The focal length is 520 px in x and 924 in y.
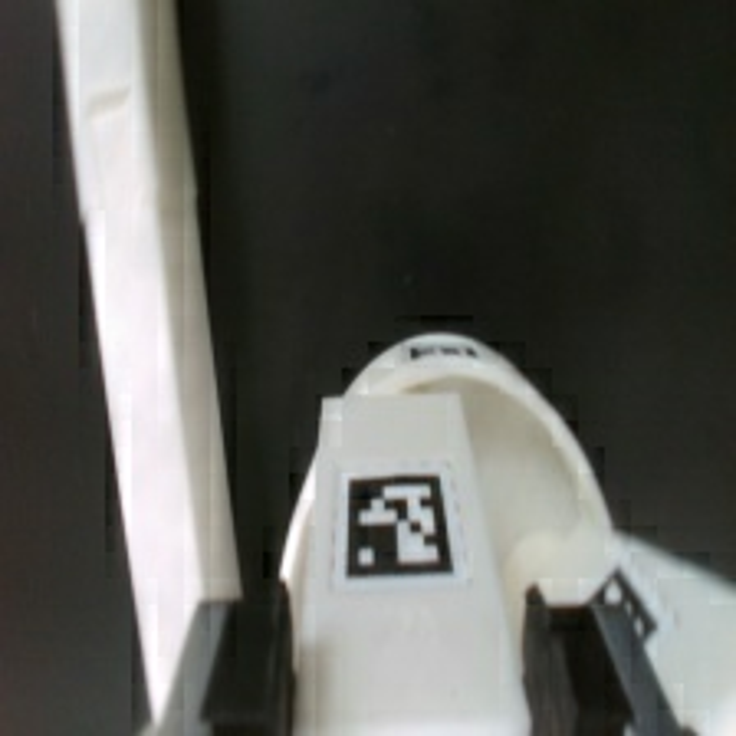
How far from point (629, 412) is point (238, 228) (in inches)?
5.39

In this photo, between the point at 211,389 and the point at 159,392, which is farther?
the point at 211,389

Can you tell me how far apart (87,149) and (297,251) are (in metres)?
0.063

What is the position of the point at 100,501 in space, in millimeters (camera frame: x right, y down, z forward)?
(-97, 28, 185)

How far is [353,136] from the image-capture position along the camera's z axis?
0.563 ft

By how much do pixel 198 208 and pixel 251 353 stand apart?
0.032 m

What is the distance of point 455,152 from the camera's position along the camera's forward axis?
0.171m

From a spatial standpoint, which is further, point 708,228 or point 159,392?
point 708,228

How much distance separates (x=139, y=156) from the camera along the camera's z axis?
143mm

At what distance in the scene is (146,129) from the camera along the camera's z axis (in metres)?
0.144

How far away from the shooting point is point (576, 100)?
169 millimetres

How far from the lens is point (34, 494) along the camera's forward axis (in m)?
0.186

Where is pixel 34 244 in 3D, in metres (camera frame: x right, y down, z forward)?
(-0.115, -0.023, 0.177)

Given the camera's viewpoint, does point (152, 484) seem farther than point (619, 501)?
No

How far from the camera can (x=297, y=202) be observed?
174 mm

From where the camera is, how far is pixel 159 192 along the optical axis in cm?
14.8

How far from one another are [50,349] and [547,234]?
17.1cm
